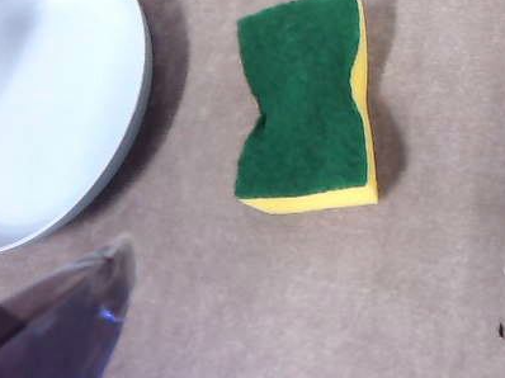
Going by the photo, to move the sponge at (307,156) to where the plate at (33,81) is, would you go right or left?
left
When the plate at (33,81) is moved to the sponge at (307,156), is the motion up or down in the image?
down
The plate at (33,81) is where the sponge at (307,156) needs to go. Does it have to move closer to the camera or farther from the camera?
farther
